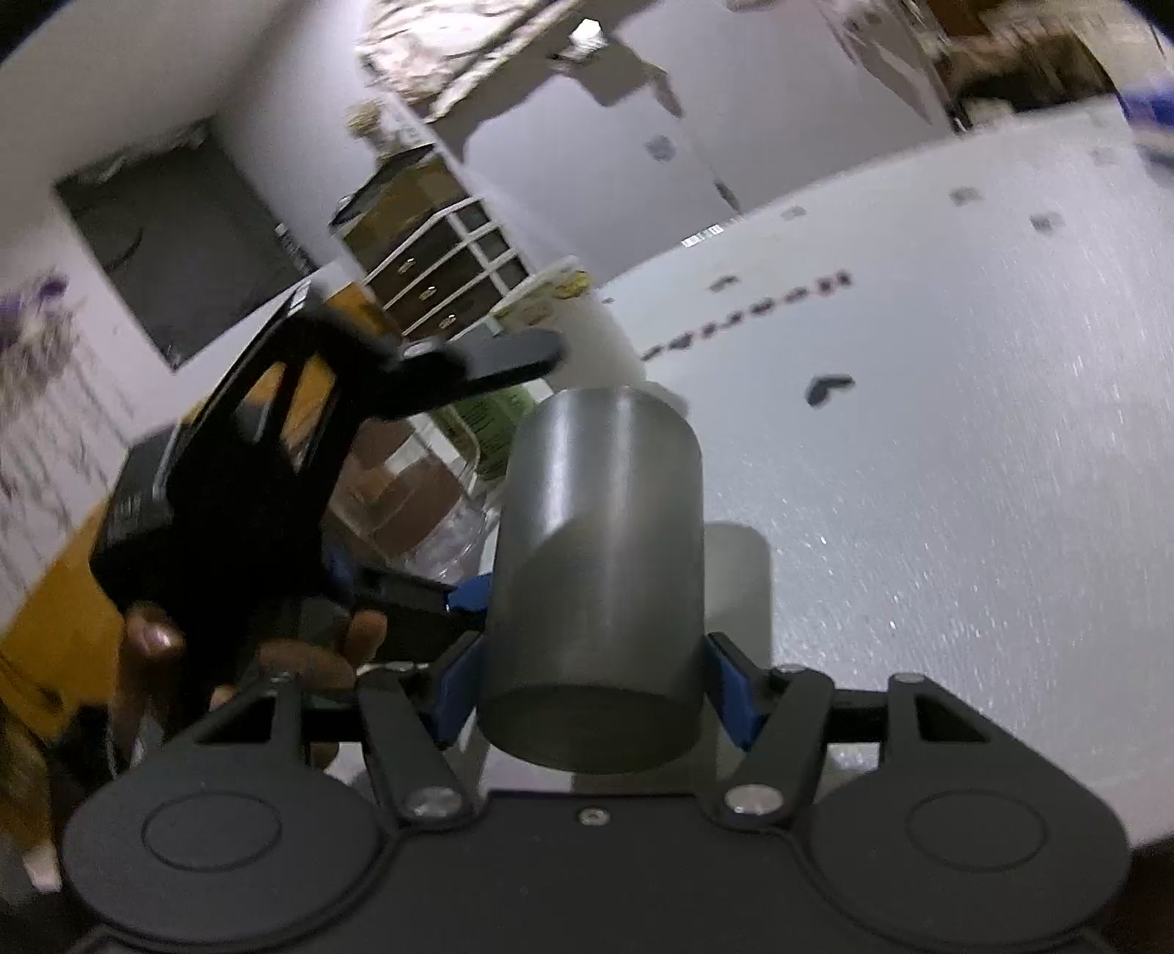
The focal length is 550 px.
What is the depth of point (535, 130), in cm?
107.9
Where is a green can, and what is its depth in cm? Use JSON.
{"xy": [491, 423], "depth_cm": 37.6}
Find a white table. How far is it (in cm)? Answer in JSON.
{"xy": [952, 477], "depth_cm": 15.8}
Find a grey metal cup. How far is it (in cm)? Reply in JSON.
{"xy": [595, 581], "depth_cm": 11.2}
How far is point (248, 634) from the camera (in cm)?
14.3
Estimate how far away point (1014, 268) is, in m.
0.210
